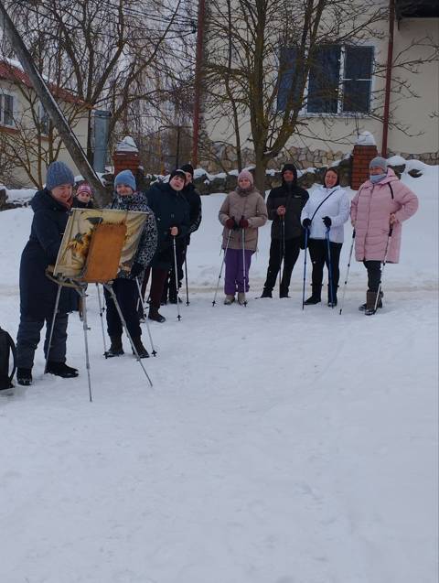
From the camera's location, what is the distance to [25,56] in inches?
463

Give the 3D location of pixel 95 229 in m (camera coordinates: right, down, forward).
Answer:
(-0.94, -0.47, 5.52)

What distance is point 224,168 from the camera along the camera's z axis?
17.1 metres

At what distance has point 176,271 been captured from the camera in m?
9.18

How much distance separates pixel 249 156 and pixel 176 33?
3493 mm

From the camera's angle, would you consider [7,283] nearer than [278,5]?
Yes

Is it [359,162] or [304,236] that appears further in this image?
[359,162]

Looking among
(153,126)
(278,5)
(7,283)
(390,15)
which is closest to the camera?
(7,283)

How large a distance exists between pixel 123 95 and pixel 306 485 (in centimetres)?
1459

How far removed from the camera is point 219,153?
18781 mm

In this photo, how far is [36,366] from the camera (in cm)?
659

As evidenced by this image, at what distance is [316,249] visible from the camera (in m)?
9.37

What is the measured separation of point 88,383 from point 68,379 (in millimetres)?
315

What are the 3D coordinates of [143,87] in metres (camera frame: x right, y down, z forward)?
(-1.95, -5.20, 18.47)

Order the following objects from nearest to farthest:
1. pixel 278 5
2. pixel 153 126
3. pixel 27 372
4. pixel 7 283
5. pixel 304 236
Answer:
pixel 27 372, pixel 304 236, pixel 7 283, pixel 278 5, pixel 153 126

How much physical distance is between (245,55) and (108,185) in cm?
481

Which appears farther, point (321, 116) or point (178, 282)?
point (321, 116)

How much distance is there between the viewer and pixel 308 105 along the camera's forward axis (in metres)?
17.9

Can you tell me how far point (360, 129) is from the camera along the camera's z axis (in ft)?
59.6

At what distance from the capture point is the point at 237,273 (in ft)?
31.4

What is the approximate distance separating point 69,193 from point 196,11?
1260 centimetres

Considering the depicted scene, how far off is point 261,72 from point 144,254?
8.82m

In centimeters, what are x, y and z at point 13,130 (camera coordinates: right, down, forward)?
(-512, -399, 1797)
